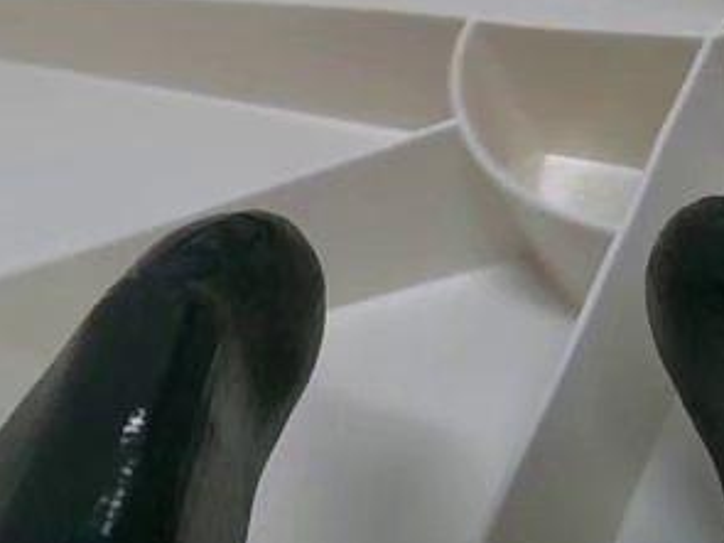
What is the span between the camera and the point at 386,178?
15.6 centimetres

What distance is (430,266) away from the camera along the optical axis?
16.4cm

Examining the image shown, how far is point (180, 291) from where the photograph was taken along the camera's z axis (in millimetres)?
76

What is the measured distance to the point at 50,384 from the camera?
0.070m

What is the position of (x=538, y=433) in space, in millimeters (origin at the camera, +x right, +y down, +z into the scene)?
(20, 19, 117)

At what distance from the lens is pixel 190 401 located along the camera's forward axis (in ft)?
0.223

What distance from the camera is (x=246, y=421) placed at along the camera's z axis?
83mm

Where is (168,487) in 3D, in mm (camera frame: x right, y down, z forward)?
(-12, 13, 63)

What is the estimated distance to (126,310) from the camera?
74 mm

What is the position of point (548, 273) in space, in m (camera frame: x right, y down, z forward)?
(0.029, 0.000, 0.154)

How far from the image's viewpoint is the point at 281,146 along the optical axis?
0.674 feet

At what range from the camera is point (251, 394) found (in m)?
0.086
